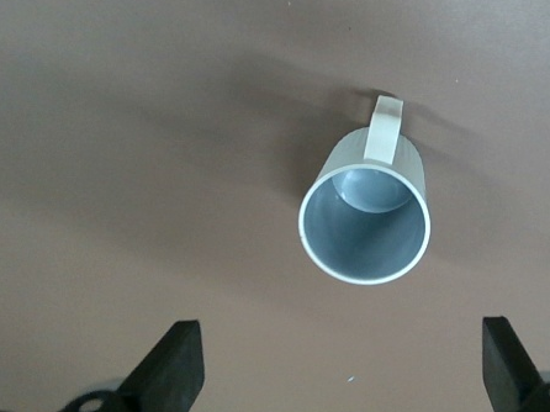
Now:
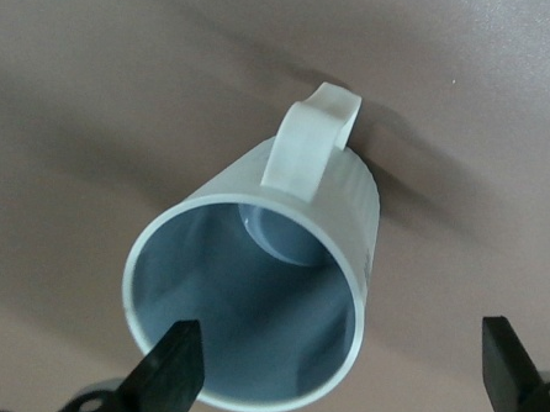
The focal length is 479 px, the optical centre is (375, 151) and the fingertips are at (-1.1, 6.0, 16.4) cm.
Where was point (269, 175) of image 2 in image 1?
[368, 152]
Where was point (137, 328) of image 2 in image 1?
[313, 255]
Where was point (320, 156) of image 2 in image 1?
[392, 138]
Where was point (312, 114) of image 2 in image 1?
[386, 117]
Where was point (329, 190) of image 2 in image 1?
[398, 158]
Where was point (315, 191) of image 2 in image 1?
[393, 157]
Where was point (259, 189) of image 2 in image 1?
[364, 160]
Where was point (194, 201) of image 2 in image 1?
[327, 175]
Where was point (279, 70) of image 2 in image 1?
[348, 92]
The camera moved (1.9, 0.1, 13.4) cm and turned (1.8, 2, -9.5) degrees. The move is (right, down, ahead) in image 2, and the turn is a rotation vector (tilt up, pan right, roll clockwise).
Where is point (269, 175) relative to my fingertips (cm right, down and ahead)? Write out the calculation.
Match in image 1: (368, 152)
Lens distortion: small
With the camera's turn undone = (368, 152) rotated by (-1.8, -2, 9.5) degrees = (350, 164)
Disparity in x = 350 - 269 = 81 px
Pixels from centre = 350 - 375 = -25 px
Depth = (focal length * move right - pixels from centre * move ahead) / disparity = (479 * 1.9 - (-25) * 13.4) / 81 = (910.1 - (-335)) / 81 = 1245.1 / 81 = 15.4 cm
Right of the camera = (x - centre x) * depth / focal length = (269 - 375) * 15.4 / 479 = -3.4 cm
Down from the camera = (y - centre y) * depth / focal length = (175 - 151) * 15.4 / 479 = 0.8 cm
From the fingertips = (right, down, depth) - fingertips = (-3.4, 0.8, 15.4) - (-1.1, 6.0, 16.4) = (-2.3, -5.2, -1.0) cm
Would the fingertips close on that exact spot? no
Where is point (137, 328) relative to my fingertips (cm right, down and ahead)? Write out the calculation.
Match in image 1: (313, 255)
Lens distortion: small
With the camera's turn undone = (313, 255) rotated by (-1.8, -2, 9.5) degrees = (278, 258)
Disparity in x = 278 - 137 = 141 px
Pixels from centre = 278 - 375 = -97 px
Depth = (focal length * move right - pixels from centre * move ahead) / disparity = (479 * 1.9 - (-97) * 13.4) / 141 = (910.1 - (-1299.8)) / 141 = 2209.9 / 141 = 15.7 cm
Right of the camera = (x - centre x) * depth / focal length = (137 - 375) * 15.7 / 479 = -7.8 cm
Down from the camera = (y - centre y) * depth / focal length = (328 - 151) * 15.7 / 479 = 5.8 cm
From the fingertips = (right, down, depth) - fingertips = (-7.8, 5.8, 15.7) - (-1.1, 6.0, 16.4) = (-6.7, -0.2, -0.7) cm
Would the fingertips close on that exact spot? no
